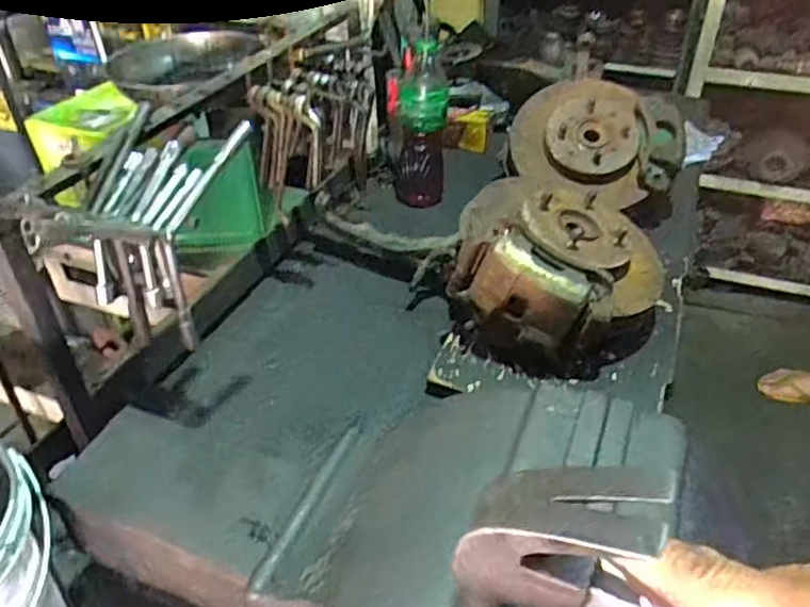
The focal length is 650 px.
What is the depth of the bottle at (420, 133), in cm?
109.3
